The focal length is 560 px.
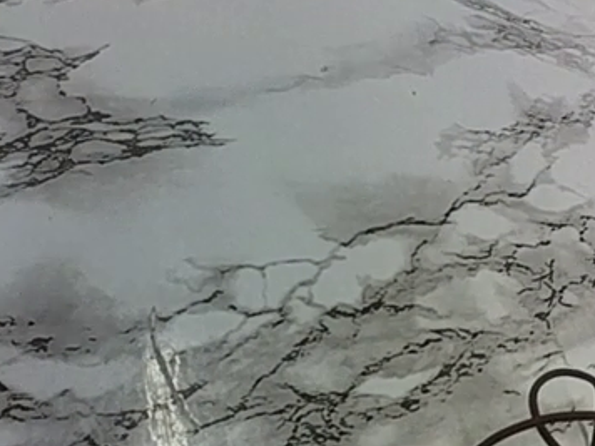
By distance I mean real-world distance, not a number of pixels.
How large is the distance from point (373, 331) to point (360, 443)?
0.029 meters

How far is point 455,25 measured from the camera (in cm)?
24.6

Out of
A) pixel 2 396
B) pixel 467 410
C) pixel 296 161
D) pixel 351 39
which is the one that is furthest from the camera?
pixel 351 39

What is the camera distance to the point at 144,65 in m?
0.175

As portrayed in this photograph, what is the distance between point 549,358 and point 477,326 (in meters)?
0.024

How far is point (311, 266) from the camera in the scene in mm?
144

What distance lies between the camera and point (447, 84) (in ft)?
0.693

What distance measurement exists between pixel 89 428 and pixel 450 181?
0.423 ft

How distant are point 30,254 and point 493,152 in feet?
0.502

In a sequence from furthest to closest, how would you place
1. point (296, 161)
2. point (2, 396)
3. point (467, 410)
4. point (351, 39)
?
1. point (351, 39)
2. point (296, 161)
3. point (467, 410)
4. point (2, 396)

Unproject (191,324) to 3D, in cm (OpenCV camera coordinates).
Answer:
(-2.4, 2.3, 12.6)

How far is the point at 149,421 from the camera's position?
110 millimetres

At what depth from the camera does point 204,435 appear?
0.111 m

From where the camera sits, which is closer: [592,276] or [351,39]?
[592,276]

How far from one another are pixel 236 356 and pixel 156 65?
102 millimetres

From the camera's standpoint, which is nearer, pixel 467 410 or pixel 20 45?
pixel 467 410

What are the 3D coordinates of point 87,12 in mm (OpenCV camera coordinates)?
(-77, -76, 186)

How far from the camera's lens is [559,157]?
203 mm

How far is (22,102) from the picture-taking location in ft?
0.506

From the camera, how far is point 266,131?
0.557ft

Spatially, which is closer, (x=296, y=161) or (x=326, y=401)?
(x=326, y=401)

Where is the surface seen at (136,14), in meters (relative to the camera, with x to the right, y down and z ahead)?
(-0.060, -0.076, 0.192)

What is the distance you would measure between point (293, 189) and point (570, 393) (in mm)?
97
